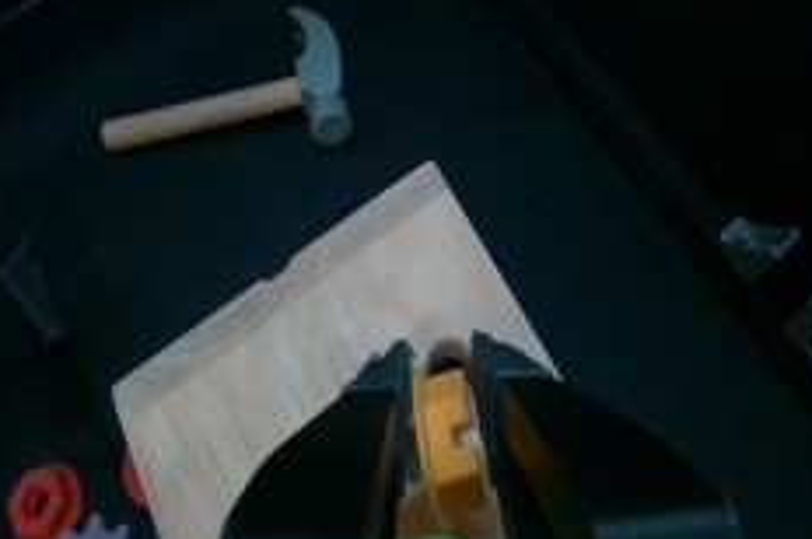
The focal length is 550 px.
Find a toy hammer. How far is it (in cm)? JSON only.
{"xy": [316, 85], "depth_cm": 34.0}
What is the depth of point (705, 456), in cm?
29.2
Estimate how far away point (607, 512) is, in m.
0.074
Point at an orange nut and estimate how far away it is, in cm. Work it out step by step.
Location: (47, 502)
Endpoints: (17, 482), (71, 527)
Size in pixels = sqrt((71 - 17)^2 + (527 - 482)^2) = 70 px
True size: about 3.3 cm
Depth = focal length * true size / size in pixels = 550 * 3.3 / 70 = 25.9 cm
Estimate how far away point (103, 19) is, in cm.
39.3
